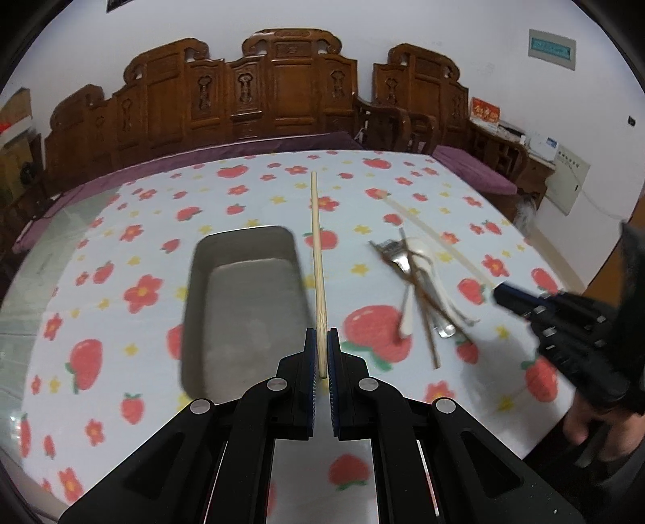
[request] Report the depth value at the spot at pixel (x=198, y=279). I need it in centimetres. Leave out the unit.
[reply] 26.3
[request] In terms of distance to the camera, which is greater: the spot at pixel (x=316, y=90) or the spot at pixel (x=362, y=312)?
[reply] spot at pixel (x=316, y=90)
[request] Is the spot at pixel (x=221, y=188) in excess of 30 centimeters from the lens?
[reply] yep
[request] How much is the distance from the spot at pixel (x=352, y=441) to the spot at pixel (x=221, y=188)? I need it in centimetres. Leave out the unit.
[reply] 51.5
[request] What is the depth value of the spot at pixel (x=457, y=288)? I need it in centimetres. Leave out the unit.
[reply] 31.7
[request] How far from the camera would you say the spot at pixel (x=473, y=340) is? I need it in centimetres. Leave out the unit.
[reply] 25.9
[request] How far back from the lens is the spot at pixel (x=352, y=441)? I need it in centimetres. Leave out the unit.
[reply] 18.4
